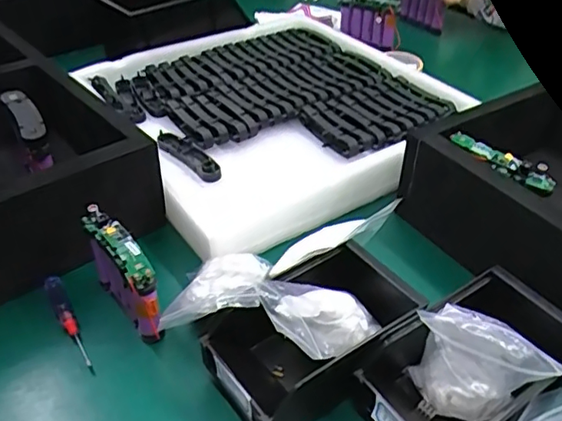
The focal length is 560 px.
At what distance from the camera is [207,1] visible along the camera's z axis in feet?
3.006

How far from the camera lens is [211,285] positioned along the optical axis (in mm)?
507

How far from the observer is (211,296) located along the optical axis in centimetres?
48.9

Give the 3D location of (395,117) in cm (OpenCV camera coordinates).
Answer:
(15.8, -12.8, 77.2)

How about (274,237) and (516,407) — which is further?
(274,237)

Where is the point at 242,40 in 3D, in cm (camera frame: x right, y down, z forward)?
(-6.5, -29.2, 96.0)

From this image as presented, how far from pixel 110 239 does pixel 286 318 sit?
0.617 feet

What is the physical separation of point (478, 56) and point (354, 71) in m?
0.497

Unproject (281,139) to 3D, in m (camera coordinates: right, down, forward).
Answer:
(0.001, -0.100, 0.786)

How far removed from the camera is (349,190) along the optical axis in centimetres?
64.6

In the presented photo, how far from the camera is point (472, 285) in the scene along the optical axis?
1.662 feet

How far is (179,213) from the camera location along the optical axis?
653 millimetres

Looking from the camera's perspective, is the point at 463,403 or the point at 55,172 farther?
the point at 55,172

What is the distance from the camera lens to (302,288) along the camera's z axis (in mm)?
491

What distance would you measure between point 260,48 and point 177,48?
14.3 cm

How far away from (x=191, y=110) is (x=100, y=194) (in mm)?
235

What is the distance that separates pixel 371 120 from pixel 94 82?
1.407 feet

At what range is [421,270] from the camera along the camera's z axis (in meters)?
0.628

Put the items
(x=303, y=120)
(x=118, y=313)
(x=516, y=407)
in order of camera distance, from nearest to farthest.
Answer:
(x=516, y=407) → (x=118, y=313) → (x=303, y=120)

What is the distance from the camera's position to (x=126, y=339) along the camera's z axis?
543mm

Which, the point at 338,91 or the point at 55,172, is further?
the point at 338,91

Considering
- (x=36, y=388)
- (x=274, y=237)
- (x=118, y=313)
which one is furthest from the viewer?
(x=274, y=237)

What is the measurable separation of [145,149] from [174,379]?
23.4 cm
